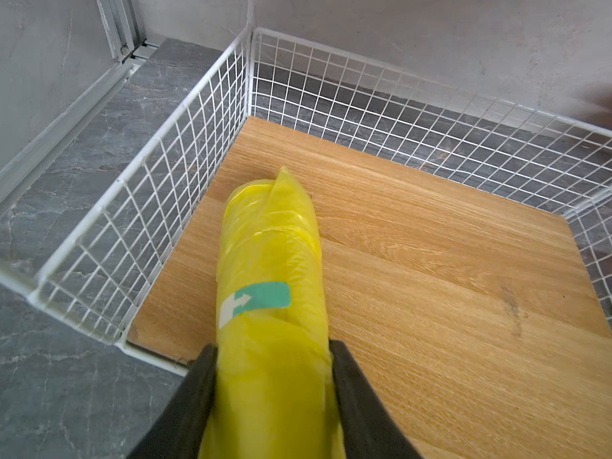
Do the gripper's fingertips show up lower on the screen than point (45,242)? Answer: Yes
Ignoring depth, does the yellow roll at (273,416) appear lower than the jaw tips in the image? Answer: Yes
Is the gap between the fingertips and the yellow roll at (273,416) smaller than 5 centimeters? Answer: Yes
